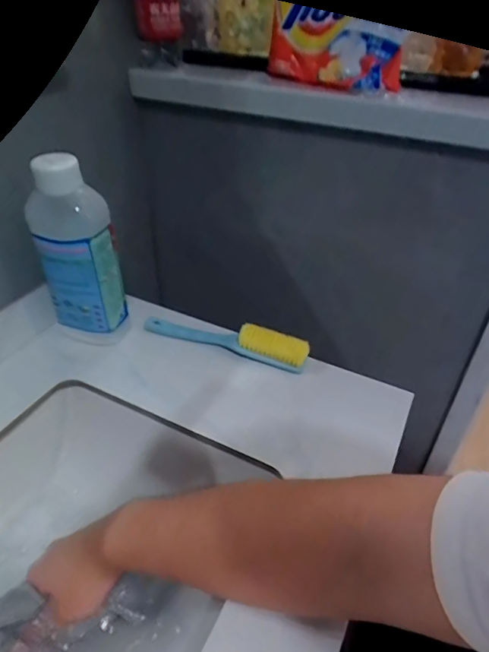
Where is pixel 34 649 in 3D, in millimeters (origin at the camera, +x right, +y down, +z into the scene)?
(-184, 283, 396)

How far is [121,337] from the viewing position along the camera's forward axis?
619 millimetres

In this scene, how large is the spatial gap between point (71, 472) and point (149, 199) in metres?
0.458

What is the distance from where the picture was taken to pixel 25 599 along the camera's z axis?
0.408 metres

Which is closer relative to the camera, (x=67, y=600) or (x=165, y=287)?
(x=67, y=600)

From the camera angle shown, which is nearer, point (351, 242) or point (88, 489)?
point (88, 489)

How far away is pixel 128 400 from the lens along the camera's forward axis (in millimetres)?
532

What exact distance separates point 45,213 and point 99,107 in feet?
0.952

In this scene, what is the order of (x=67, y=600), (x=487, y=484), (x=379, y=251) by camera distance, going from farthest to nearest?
(x=379, y=251)
(x=67, y=600)
(x=487, y=484)

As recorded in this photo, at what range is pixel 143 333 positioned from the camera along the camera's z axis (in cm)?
62.5

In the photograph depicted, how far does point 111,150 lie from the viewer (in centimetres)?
72.7

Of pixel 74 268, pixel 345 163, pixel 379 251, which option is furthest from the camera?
pixel 379 251

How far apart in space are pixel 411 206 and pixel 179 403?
16.51 inches

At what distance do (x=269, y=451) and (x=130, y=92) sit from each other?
53.7 cm

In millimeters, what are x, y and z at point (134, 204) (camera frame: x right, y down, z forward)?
(-191, -211, 784)

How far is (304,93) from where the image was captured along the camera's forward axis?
21.98 inches

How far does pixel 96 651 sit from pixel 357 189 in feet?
2.075

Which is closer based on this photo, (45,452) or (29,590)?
(29,590)

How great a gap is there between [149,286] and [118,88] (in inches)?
12.97

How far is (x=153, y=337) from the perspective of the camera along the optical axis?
61.9cm

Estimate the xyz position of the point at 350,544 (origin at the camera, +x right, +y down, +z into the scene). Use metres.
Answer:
(0.070, 0.144, 0.297)

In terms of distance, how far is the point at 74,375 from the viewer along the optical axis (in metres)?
0.561

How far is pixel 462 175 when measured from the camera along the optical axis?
20.42 inches
